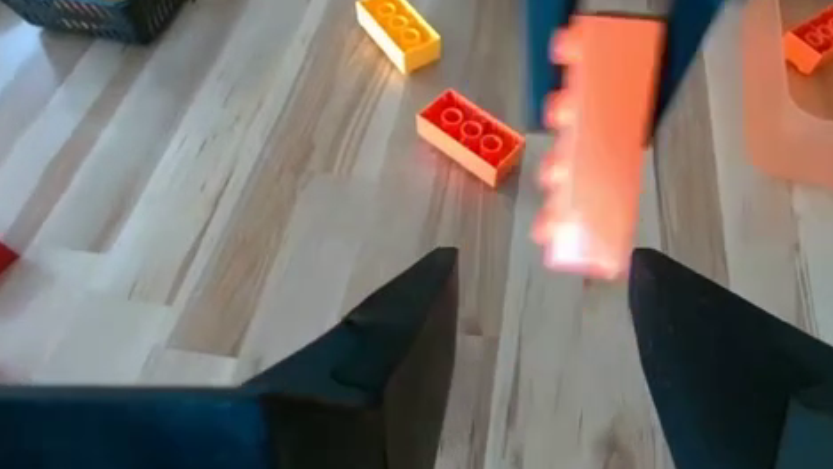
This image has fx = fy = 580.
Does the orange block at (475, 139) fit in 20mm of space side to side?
No.
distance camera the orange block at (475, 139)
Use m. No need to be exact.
Roughly 0.37m.
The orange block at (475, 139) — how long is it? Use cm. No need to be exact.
Roughly 7cm.
